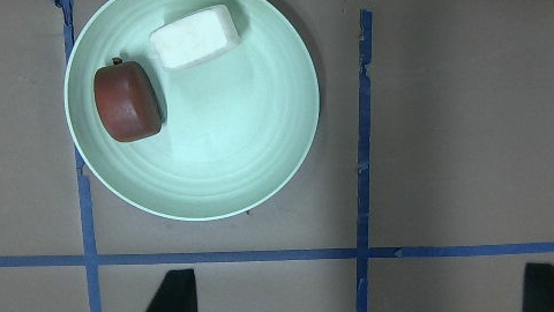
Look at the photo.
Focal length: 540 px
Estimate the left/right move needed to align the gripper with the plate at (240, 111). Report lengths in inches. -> 3.0 inches to the left
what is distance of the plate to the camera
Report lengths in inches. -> around 17.8 inches
